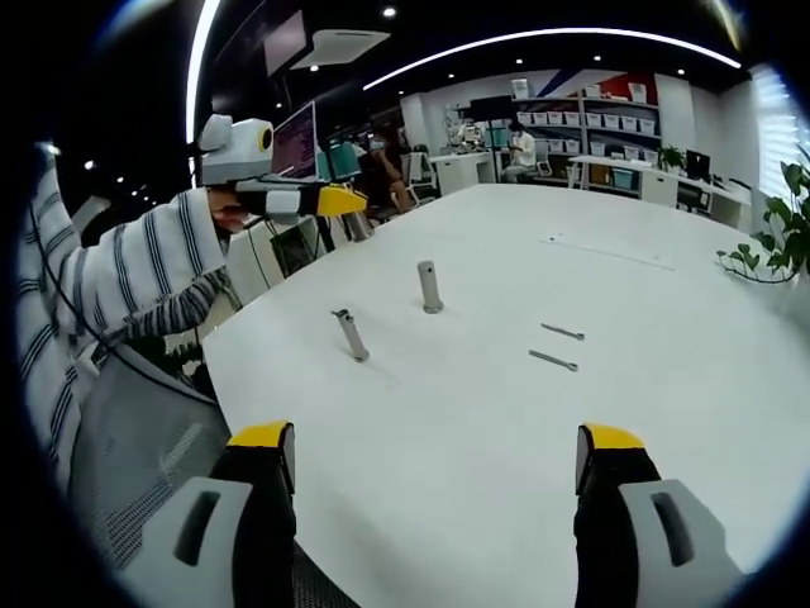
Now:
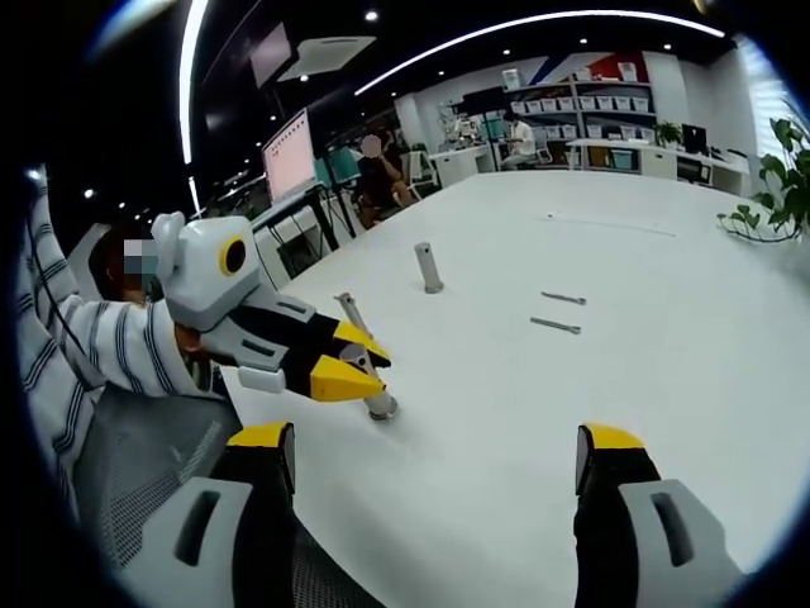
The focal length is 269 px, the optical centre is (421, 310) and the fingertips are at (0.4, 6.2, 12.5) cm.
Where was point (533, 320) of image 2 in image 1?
[531, 352]
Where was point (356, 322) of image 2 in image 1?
[354, 342]
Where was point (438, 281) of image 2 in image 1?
[438, 301]
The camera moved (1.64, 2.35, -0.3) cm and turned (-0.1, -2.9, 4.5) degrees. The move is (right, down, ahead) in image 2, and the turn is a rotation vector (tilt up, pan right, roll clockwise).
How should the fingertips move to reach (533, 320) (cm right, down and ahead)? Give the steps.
In image 1: (531, 352)
Lens distortion: too large to triangulate
Depth ≈ 25.3 cm
Right of the camera ≈ 11.2 cm
Down from the camera ≈ 1.0 cm
From the fingertips = (right, down, depth) - fingertips = (11.2, 1.0, 25.3) - (0.4, 6.2, 12.5) = (10.8, -5.2, 12.8) cm
Would closing now pinch that exact spot? no
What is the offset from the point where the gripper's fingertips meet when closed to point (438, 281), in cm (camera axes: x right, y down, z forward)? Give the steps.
In image 1: (438, 301)
Lens distortion: small
Without the rotation = (438, 301) rotated by (0.1, 2.9, -4.5) degrees = (451, 299)
Shift in y = 299 - 281 = 18 px
Pixels from centre = 299 - 310 = -11 px
Depth = (focal length × move down - pixels from centre × move ahead) / shift = (269 × 2.35 - (-11) × (-0.3)) / 18 = (632.15 - 3.3) / 18 = 628.85 / 18 = 34.9 cm
Right of the camera = (x - centre x) × depth / focal length = (438 - 421) × 34.9 / 269 = 2.2 cm
Down from the camera = (y - centre y) × depth / focal length = (281 - 310) × 34.9 / 269 = -3.8 cm
From the fingertips = (right, down, depth) - fingertips = (2.2, -3.8, 34.9) - (0.4, 6.2, 12.5) = (1.8, -10.0, 22.4) cm
Would closing now pinch that exact spot? no
